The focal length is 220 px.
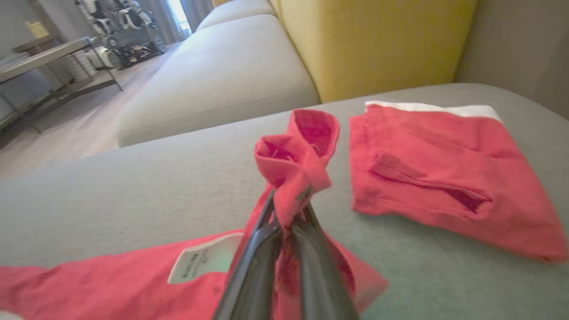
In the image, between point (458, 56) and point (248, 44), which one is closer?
point (458, 56)

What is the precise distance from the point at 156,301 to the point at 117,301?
0.03m

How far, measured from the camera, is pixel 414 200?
0.17 metres

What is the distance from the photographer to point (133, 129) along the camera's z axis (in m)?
0.56

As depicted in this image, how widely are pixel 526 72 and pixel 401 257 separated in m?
0.45

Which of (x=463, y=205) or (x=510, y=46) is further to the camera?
(x=510, y=46)

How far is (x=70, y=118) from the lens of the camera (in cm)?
174.8

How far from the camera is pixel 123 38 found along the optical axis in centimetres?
259.4

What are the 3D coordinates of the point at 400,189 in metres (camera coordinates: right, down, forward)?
(0.096, 0.010, 0.181)

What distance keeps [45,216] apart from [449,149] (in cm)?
50.6

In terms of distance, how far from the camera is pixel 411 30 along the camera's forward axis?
1.351ft

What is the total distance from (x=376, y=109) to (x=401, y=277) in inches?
7.37

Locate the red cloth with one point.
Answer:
(293, 160)

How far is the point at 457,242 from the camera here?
0.17 m

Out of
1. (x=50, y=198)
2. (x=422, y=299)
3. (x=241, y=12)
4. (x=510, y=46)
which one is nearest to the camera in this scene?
(x=422, y=299)

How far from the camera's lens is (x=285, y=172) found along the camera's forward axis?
9.6 cm

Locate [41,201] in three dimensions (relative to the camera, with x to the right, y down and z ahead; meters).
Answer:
(-0.383, 0.038, 0.326)

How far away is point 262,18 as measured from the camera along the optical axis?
117.9 centimetres
